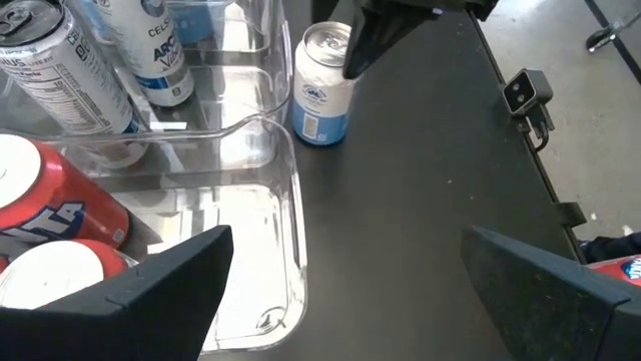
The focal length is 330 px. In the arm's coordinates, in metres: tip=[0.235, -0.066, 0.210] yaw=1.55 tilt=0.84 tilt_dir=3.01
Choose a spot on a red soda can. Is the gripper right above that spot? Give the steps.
Red soda can: pixel (622, 267)
Spot straight below the gripper: (306, 313)
Gap right in the image ≈ 0.231 m
Gap up in the image ≈ 0.023 m
Image right, in the arm's axes = (cos(yaw), sin(yaw)) = (cos(1.55), sin(1.55)) = (0.021, 1.000)
Image up, in the arm's axes = (-sin(yaw), cos(yaw)) = (-1.000, 0.021)
Move = gap right · image right + gap up · image up = 0.231 · (0.021, 1.000) + 0.023 · (-1.000, 0.021) = (-0.018, 0.231) m
New position = tip + move = (0.235, -0.066) + (-0.018, 0.231) = (0.217, 0.165) m
Length of the move = √((-0.018)² + 0.231²) = 0.232 m
Lined up (within 0.02 m)? 0.232 ≥ 0.02, so no
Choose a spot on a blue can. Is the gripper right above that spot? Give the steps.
Blue can: pixel (190, 14)
Spot straight below the gripper: (306, 313)
Gap right in the image ≈ -0.147 m
Gap up in the image ≈ 0.316 m
Image right, in the arm's axes = (cos(yaw), sin(yaw)) = (cos(1.55), sin(1.55)) = (0.021, 1.000)
Image up, in the arm's axes = (-sin(yaw), cos(yaw)) = (-1.000, 0.021)
Move = gap right · image right + gap up · image up = -0.147 · (0.021, 1.000) + 0.316 · (-1.000, 0.021) = (-0.319, -0.140) m
New position = tip + move = (0.235, -0.066) + (-0.319, -0.140) = (-0.084, -0.206) m
Length of the move = √((-0.319)² + (-0.140)²) = 0.348 m
Lined up (within 0.02 m)? 0.348 ≥ 0.02, so no
